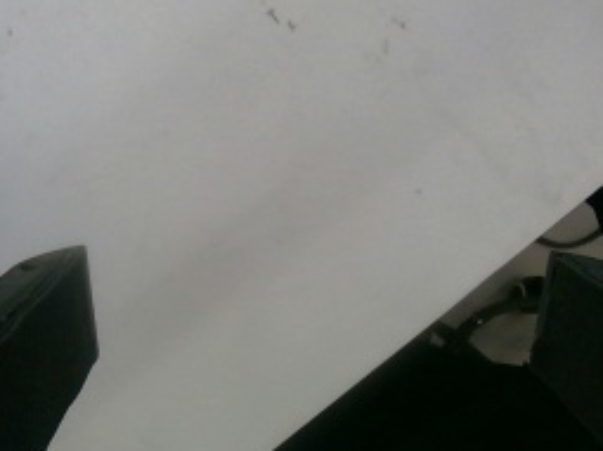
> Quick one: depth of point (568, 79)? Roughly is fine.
About 0.26 meters.
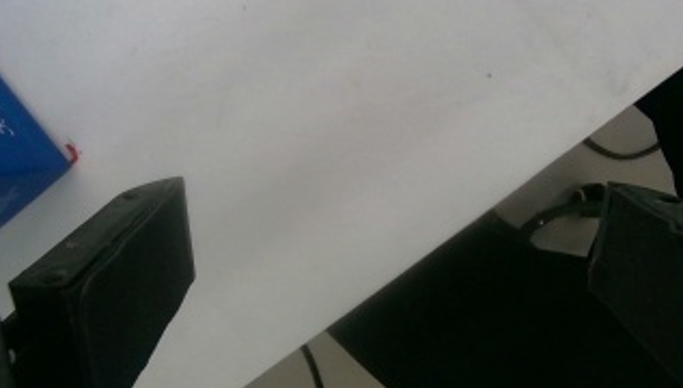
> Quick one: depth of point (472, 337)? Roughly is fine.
About 0.34 meters.
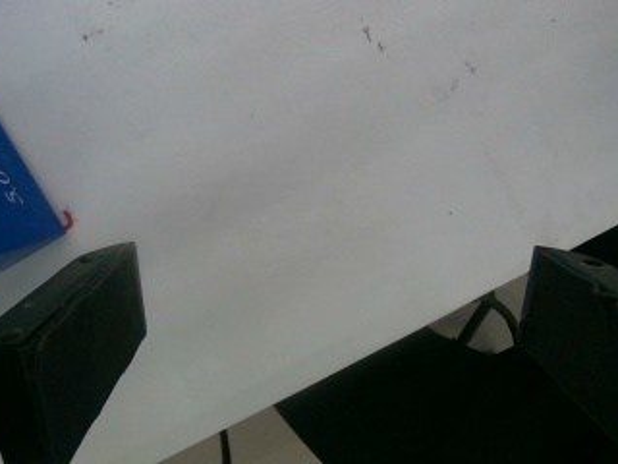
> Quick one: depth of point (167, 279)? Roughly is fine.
About 0.22 meters.
